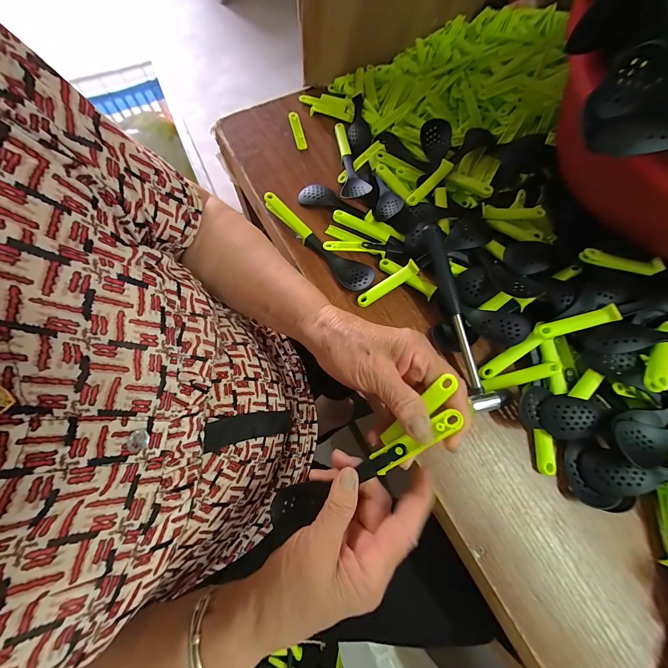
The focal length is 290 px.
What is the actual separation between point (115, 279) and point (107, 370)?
2.07 inches

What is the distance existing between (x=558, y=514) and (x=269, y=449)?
285 mm

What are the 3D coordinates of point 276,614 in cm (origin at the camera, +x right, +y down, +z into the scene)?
(-3.7, 18.0, 18.8)

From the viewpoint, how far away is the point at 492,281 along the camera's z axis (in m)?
0.318

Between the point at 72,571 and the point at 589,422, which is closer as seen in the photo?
the point at 72,571

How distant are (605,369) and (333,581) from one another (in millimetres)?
311

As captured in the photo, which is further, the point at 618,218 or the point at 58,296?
the point at 618,218

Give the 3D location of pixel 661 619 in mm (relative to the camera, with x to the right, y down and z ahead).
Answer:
(278, 242, 249)

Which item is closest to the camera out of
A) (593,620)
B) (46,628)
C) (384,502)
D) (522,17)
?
(46,628)

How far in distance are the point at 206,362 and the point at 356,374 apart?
0.123 m

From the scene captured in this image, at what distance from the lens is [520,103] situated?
38.9cm

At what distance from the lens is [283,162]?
43.1 centimetres

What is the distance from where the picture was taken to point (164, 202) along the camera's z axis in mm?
244

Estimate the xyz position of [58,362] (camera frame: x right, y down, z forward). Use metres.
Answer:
(-0.139, 0.014, 0.147)

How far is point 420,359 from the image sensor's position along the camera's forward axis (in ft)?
0.720

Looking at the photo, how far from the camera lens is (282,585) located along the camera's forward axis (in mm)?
188

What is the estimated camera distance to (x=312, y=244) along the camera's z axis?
371 millimetres

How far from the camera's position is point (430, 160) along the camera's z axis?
404 mm

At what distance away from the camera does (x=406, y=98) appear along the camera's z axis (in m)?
0.432

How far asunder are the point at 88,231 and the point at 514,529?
0.404 m

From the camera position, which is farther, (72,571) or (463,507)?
(463,507)

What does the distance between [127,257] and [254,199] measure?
0.896 feet

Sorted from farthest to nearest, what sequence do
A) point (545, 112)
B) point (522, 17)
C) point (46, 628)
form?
1. point (522, 17)
2. point (545, 112)
3. point (46, 628)
